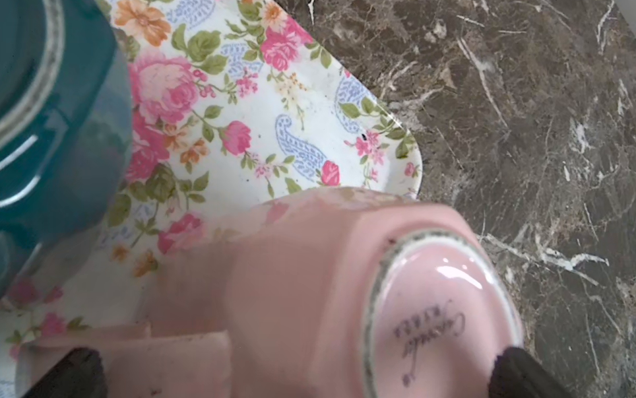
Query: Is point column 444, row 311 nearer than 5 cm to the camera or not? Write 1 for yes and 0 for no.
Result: 0
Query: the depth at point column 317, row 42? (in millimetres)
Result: ~225 mm
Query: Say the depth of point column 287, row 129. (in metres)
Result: ~0.222 m
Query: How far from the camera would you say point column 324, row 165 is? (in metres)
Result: ~0.231 m
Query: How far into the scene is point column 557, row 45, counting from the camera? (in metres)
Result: ~0.393 m
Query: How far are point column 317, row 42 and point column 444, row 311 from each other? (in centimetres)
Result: ~16.4 cm
